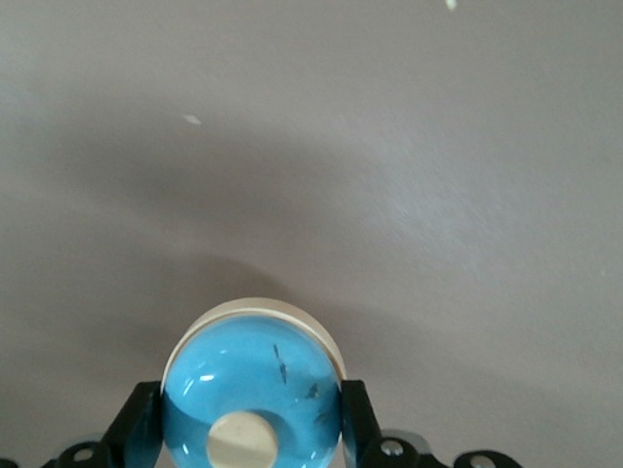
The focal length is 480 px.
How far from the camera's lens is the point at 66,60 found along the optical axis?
0.22 meters

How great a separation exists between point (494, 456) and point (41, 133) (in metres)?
0.22

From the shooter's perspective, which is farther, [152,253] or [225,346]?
[152,253]

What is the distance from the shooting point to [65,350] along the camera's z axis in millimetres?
230

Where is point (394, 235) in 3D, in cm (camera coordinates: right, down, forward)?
(3.8, 0.1, 22.7)

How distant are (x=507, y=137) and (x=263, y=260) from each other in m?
0.13

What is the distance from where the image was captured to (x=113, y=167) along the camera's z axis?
22.1 centimetres

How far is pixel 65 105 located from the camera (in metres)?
0.22

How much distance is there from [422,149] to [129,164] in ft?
0.45

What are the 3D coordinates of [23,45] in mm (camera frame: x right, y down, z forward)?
(-135, -88, 215)

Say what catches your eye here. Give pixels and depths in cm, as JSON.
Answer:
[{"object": "blue bell", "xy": [250, 415], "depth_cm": 13.1}]

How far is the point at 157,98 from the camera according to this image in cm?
21.8

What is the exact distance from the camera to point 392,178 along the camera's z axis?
0.735 ft

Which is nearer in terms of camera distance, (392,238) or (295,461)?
(295,461)

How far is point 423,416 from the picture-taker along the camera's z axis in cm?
23.6

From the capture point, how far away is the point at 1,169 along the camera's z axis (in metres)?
0.22

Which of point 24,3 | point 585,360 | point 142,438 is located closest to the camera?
point 142,438

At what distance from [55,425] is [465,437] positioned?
20.3 cm
